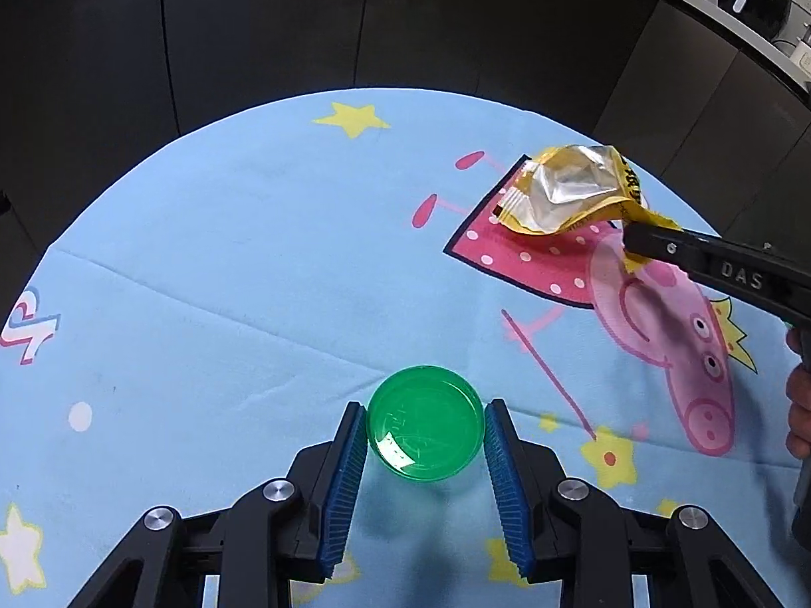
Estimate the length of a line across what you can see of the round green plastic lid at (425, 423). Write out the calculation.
Physical size ~ 3.6 cm
Endpoints: (425, 366), (425, 481)
Apparent size = 481 - 366 = 115 px
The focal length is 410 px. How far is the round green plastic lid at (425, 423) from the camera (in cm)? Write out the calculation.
Distance from the camera = focal length * physical size / apparent size = 410 * 3.6 / 115 = 12.8 cm
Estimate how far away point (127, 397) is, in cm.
13.5
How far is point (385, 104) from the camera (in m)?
0.282
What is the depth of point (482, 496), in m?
0.148
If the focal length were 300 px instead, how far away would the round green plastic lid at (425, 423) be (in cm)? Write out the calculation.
Distance from the camera = focal length * physical size / apparent size = 300 * 3.6 / 115 = 9.4 cm
